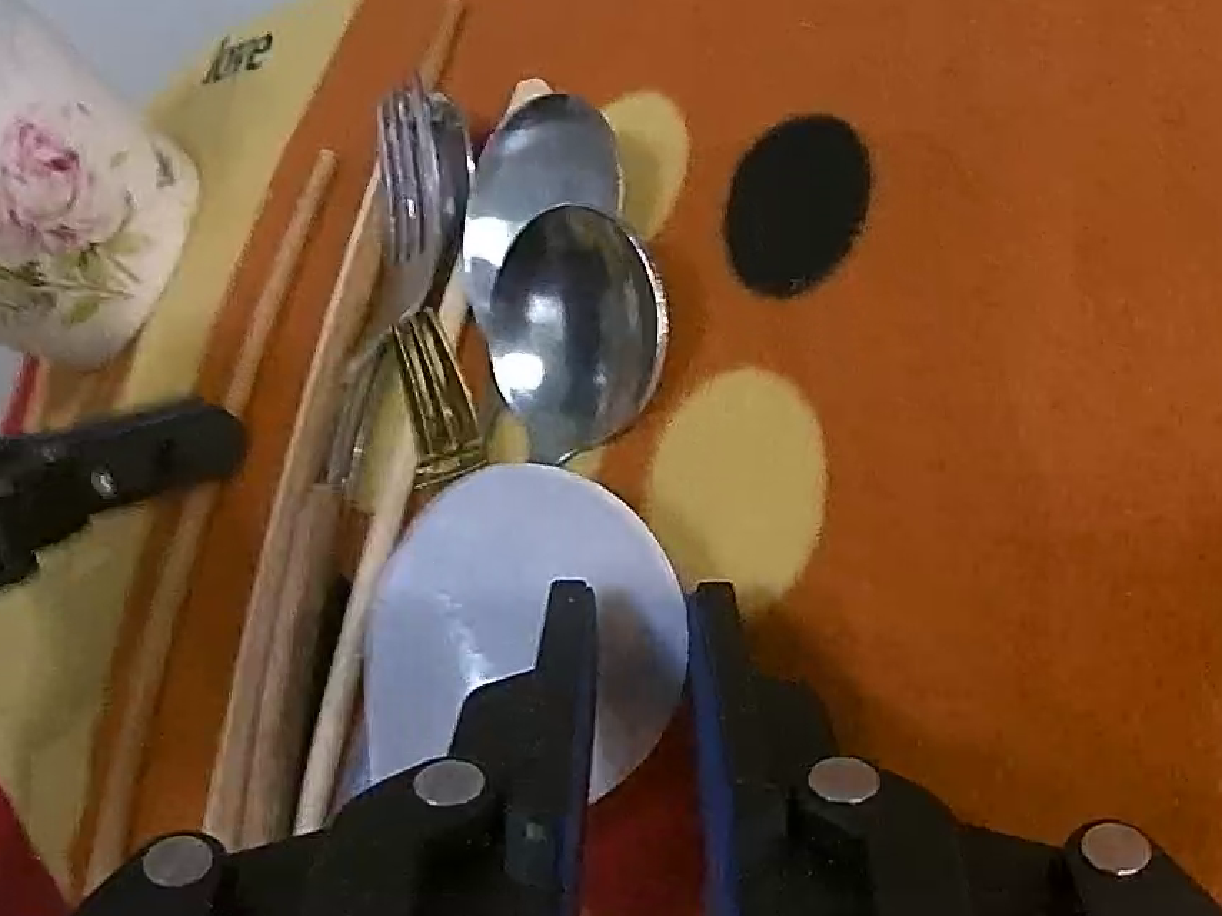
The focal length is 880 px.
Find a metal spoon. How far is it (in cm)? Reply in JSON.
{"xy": [580, 319], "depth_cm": 14.0}
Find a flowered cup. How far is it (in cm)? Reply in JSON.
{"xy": [0, 196], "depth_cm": 21.0}
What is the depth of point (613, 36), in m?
0.19
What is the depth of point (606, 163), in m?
0.16
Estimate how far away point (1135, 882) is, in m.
0.06
